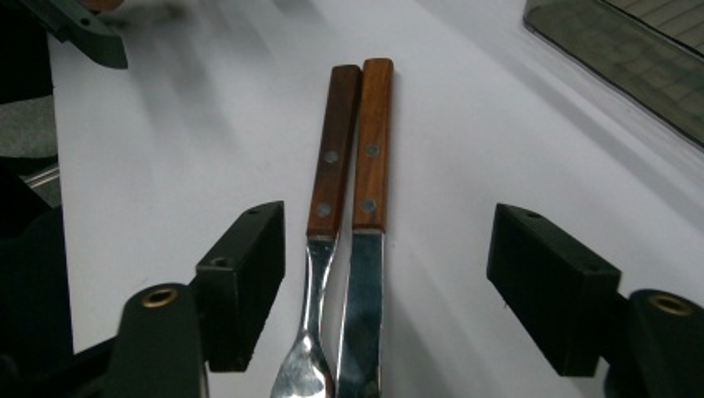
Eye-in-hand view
Measured from the camera, the spot at (402, 20) is twenty-two centimetres away.
The z-distance from the camera to the spot at (176, 307) is six centimetres.
Between the spot at (354, 237) and the spot at (208, 206), the more distant from the lens is the spot at (208, 206).
The spot at (638, 277) has a depth from the camera of thirteen centimetres.
